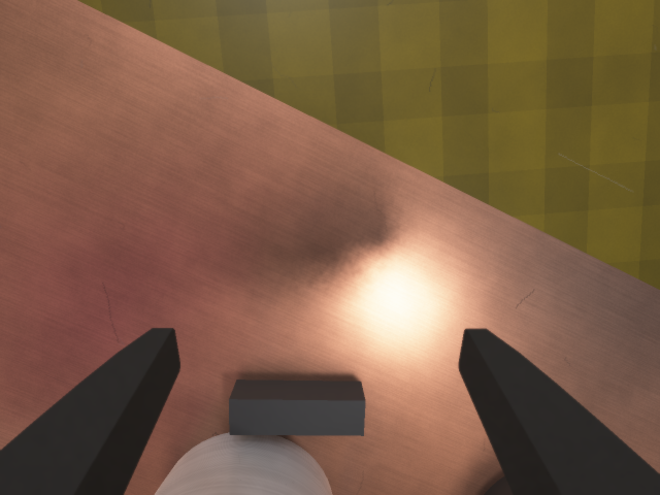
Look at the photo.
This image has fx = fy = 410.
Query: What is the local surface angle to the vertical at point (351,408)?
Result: Approximately 90°
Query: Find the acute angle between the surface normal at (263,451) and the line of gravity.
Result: Approximately 84°
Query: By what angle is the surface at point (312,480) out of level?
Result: Approximately 84°
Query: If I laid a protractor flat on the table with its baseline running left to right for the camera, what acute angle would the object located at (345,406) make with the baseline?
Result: Approximately 2°
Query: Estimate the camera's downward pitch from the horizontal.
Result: Approximately 80°
